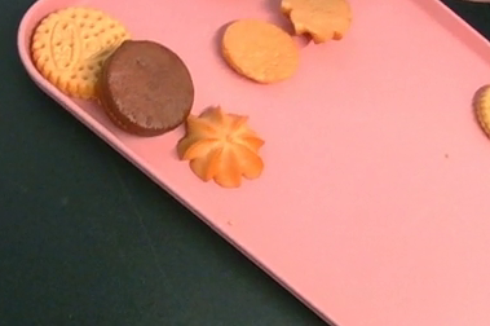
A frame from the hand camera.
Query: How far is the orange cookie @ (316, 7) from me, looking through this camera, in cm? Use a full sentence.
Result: The orange cookie @ (316, 7) has a depth from the camera of 32.4 centimeters.
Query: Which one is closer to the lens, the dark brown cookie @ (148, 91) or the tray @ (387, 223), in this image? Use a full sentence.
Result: Comparing the dark brown cookie @ (148, 91) with the tray @ (387, 223), the nearer to the camera is the dark brown cookie.
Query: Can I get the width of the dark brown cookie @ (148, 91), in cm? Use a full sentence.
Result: Edge to edge, the dark brown cookie @ (148, 91) spans 4.2 centimeters.
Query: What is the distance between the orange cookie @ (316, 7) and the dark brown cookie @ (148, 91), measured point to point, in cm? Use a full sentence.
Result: A straight line from the orange cookie @ (316, 7) to the dark brown cookie @ (148, 91) would be 12.1 centimeters long.
